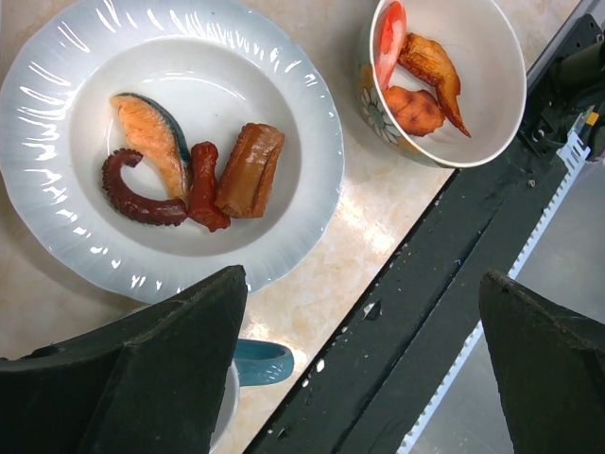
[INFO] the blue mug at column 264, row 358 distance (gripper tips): 5 inches
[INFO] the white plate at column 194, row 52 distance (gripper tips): 9 inches
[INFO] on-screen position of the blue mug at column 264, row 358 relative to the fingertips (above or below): below
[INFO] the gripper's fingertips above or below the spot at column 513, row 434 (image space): above
